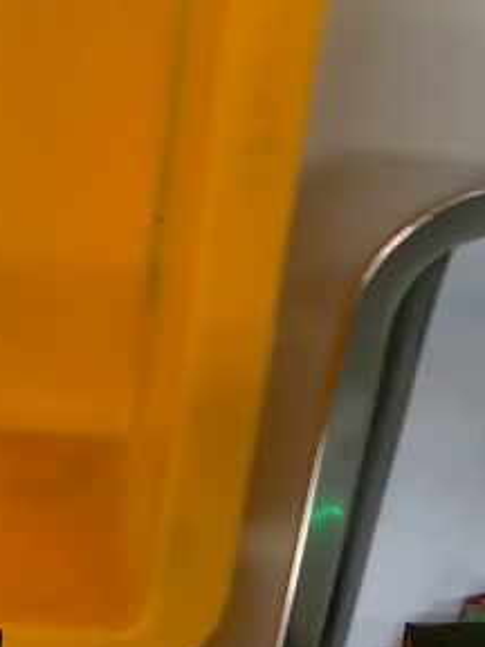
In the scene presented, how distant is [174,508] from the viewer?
183mm

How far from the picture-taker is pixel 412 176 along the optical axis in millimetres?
227

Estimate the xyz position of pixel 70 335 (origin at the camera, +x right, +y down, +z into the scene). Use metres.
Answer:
(-0.046, 0.003, 0.238)

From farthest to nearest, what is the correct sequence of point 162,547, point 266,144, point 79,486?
point 79,486 > point 162,547 > point 266,144

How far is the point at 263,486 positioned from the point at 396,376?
0.053 m

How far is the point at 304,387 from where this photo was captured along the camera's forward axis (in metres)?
0.253

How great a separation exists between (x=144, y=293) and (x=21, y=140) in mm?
51

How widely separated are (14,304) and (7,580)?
0.069 meters

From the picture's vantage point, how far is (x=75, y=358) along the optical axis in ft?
0.790

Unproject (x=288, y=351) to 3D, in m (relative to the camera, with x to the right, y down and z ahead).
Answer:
(0.013, 0.007, 0.248)

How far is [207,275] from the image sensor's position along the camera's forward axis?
0.522ft

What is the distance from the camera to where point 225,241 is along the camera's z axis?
15.6 cm

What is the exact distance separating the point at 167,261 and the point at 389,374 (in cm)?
7.1

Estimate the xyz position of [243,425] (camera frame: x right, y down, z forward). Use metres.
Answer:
(0.000, 0.020, 0.175)

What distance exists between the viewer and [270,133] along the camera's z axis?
14.8cm

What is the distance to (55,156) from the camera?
0.214m

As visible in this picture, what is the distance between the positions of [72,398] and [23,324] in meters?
0.026

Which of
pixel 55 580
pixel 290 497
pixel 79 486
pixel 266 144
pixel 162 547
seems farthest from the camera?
pixel 290 497

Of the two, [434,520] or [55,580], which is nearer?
[55,580]

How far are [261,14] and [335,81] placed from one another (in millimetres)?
79

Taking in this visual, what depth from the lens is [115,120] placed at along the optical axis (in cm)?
21.1

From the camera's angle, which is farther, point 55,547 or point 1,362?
point 1,362
